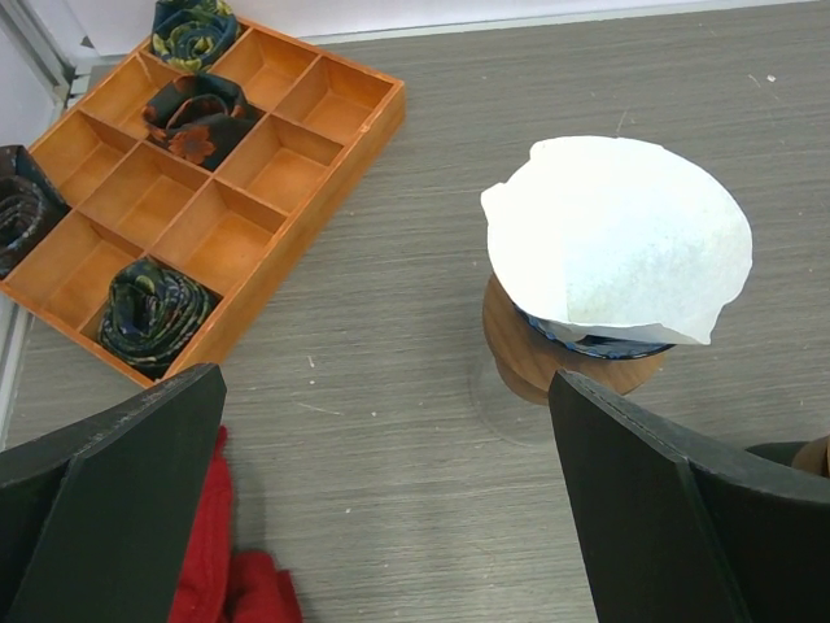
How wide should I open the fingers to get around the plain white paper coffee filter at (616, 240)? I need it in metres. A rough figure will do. 0.11 m
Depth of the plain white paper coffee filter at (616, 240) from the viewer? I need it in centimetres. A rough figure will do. 28 cm
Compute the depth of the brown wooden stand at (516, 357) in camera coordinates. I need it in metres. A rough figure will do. 0.29 m
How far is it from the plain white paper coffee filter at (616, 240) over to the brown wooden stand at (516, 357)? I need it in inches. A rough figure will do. 3 in
